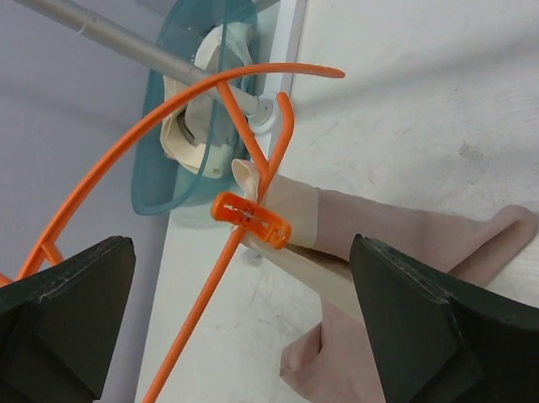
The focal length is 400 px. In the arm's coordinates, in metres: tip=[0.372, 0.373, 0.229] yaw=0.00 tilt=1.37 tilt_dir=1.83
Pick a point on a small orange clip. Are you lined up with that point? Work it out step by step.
Small orange clip: pixel (232, 209)
Going straight down, the gripper lands at: (481, 289)
Offset right in the image ≈ -0.044 m
Offset up in the image ≈ 0.031 m
Image right, in the arm's axes = (cos(yaw), sin(yaw)) = (cos(0.00), sin(0.00)) = (1.000, 0.000)
Image up, in the arm's axes = (-sin(yaw), cos(yaw)) = (0.000, 1.000)
Move = offset right × image right + offset up × image up = -0.044 × (1.000, 0.000) + 0.031 × (0.000, 1.000) = (-0.044, 0.031) m
New position = tip + move = (0.372, 0.373) + (-0.044, 0.031) = (0.328, 0.404) m
Length of the move = √((-0.044)² + 0.031²) = 0.054 m
Lined up (within 0.02 m)? 0.054 ≥ 0.02, so no
